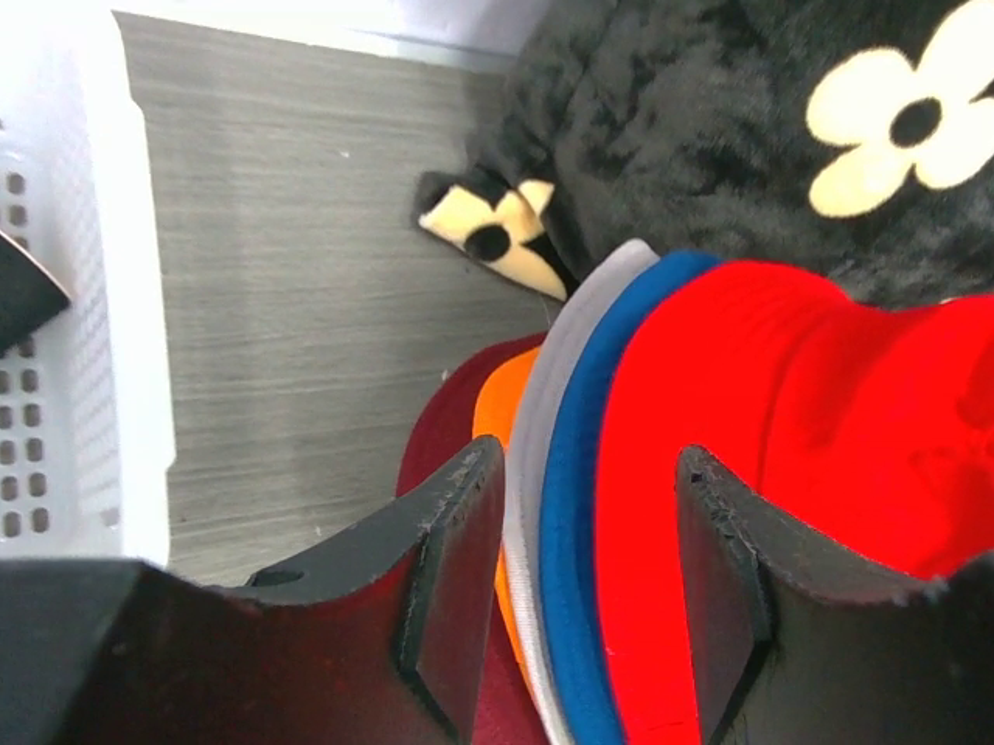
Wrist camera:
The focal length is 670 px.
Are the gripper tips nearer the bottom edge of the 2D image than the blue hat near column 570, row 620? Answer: no
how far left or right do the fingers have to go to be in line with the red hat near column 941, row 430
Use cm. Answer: 11.0cm right
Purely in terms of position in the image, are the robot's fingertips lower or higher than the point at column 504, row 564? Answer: higher
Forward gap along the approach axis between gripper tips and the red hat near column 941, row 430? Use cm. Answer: 3.9cm
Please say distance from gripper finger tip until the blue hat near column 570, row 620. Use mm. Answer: 77mm
